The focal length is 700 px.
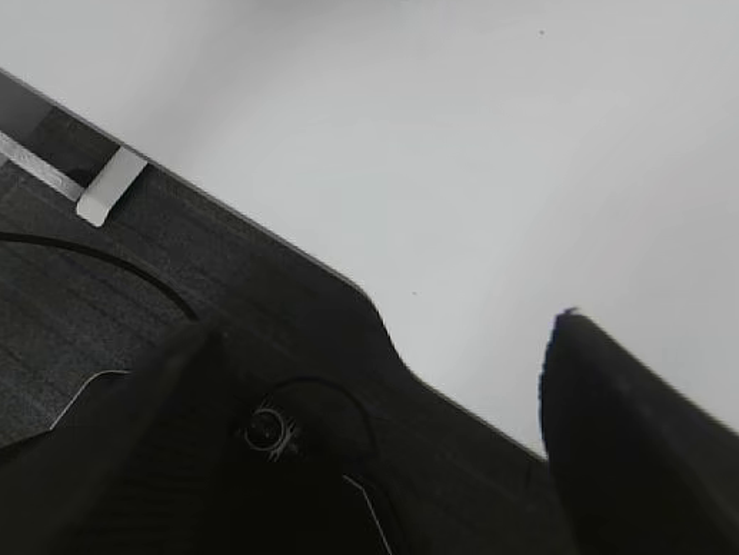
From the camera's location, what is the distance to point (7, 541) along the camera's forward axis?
6.6cm

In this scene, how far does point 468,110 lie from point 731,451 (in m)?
0.33

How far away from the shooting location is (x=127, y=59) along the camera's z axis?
43.1 centimetres

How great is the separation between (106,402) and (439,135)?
31.4 cm

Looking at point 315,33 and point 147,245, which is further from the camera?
point 147,245

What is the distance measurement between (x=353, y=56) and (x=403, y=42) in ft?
0.10

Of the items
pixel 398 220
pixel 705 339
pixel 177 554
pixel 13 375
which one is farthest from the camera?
pixel 13 375

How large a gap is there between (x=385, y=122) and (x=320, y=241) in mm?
78

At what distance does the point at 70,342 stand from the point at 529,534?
2.774 ft

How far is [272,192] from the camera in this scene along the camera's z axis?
1.278 feet

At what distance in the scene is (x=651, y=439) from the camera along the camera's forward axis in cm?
8.2

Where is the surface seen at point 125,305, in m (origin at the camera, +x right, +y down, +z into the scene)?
(-0.441, 0.049, 1.295)

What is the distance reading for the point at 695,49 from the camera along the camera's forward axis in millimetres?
373

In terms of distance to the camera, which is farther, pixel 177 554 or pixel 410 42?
pixel 410 42

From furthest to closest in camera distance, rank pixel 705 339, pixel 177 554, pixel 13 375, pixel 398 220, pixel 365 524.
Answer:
pixel 13 375 → pixel 365 524 → pixel 398 220 → pixel 705 339 → pixel 177 554

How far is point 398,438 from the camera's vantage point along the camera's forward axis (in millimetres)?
1119

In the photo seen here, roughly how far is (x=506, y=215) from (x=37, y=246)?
122.0 cm

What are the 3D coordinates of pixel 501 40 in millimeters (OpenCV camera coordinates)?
(75, -136, 393)

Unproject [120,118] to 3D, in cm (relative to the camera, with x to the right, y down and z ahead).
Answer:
(-14.8, -9.5, 41.9)

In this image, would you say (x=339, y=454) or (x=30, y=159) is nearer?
(x=339, y=454)

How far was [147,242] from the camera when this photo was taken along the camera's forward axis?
1301 mm

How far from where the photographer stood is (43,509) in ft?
0.23

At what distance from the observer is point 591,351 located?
0.10 meters
